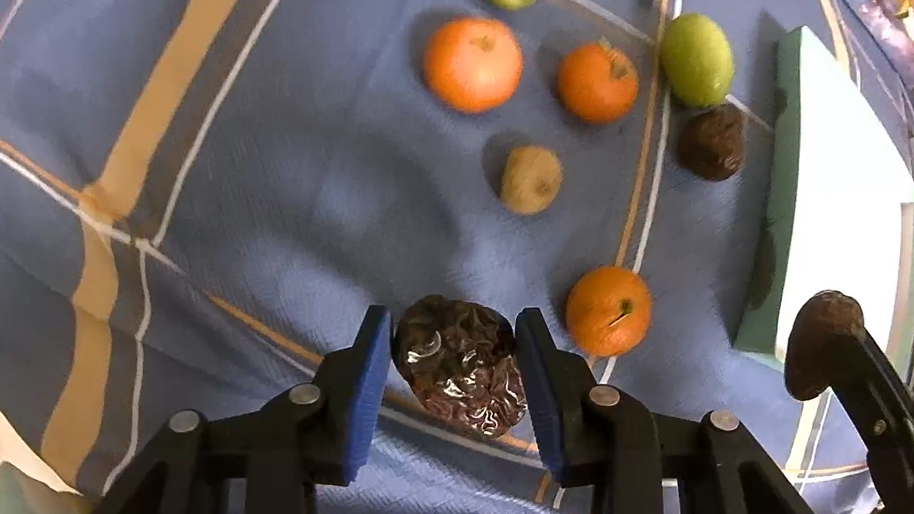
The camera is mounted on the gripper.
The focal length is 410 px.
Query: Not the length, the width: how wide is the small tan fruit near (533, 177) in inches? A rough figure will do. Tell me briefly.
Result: Best guess: 1 inch.
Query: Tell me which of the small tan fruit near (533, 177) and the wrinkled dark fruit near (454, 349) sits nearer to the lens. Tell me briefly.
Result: The wrinkled dark fruit, I think.
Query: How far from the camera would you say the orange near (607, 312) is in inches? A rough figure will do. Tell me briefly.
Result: Looks like 6 inches.
